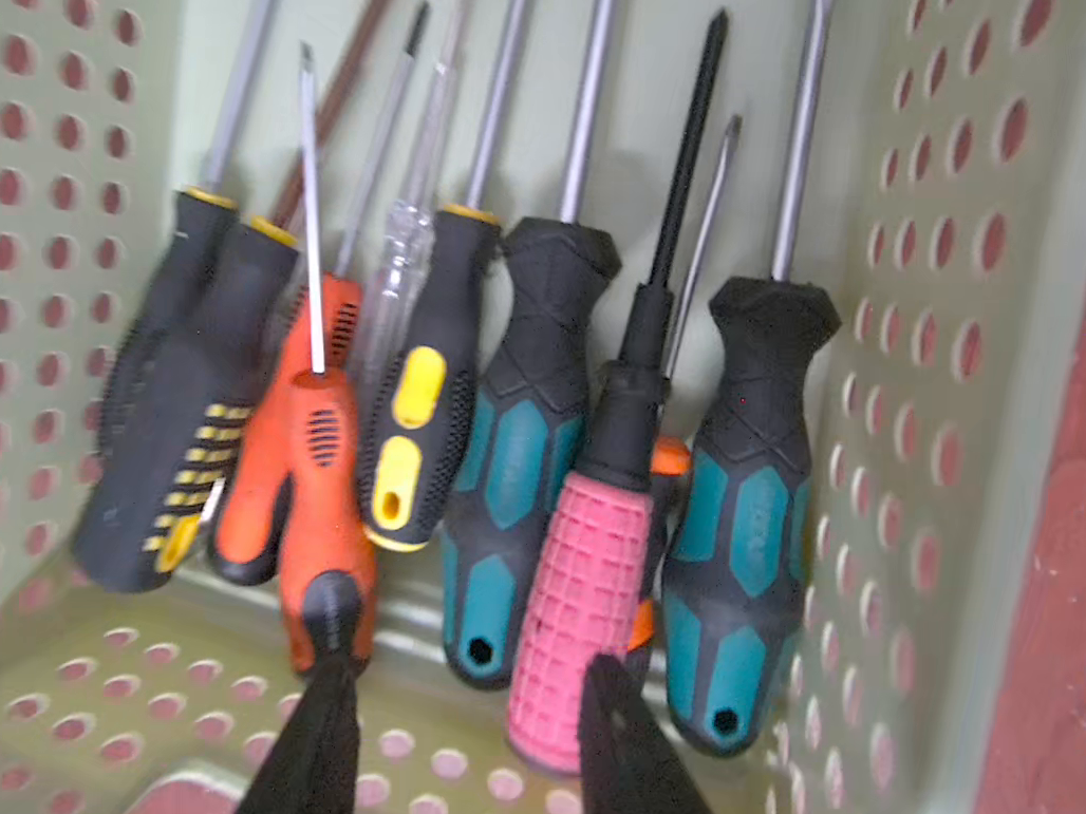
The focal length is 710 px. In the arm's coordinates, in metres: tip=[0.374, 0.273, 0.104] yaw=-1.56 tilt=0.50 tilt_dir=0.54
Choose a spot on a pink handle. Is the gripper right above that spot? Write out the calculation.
Pink handle: pixel (576, 597)
Going straight down, the gripper lands at: (562, 549)
Offset right in the image ≈ 0.004 m
Offset up in the image ≈ -0.008 m
Image right, in the arm's axes = (cos(yaw), sin(yaw)) = (cos(-1.56), sin(-1.56)) = (0.011, -1.000)
Image up, in the arm's axes = (-sin(yaw), cos(yaw)) = (1.000, 0.011)
Move = offset right × image right + offset up × image up = 0.004 × (0.011, -1.000) + (-0.008) × (1.000, 0.011) = (-0.008, -0.004) m
Goal = tip + move = (0.374, 0.273) + (-0.008, -0.004) = (0.366, 0.269) m
Length of the move = √((-0.008)² + (-0.004)²) = 0.009 m
Lined up (within 0.02 m)? 0.009 < 0.02, so yes
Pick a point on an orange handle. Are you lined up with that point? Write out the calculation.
Orange handle: pixel (312, 465)
Going straight down, the gripper lands at: (562, 549)
Offset right in the image ≈ -0.065 m
Offset up in the image ≈ 0.010 m
Image right, in the arm's axes = (cos(yaw), sin(yaw)) = (cos(-1.56), sin(-1.56)) = (0.011, -1.000)
Image up, in the arm's axes = (-sin(yaw), cos(yaw)) = (1.000, 0.011)
Move = offset right × image right + offset up × image up = -0.065 × (0.011, -1.000) + 0.010 × (1.000, 0.011) = (0.009, 0.065) m
Goal = tip + move = (0.374, 0.273) + (0.009, 0.065) = (0.383, 0.338) m
Length of the move = √(0.009² + 0.065²) = 0.066 m
Lined up (within 0.02 m)? 0.066 ≥ 0.02, so no
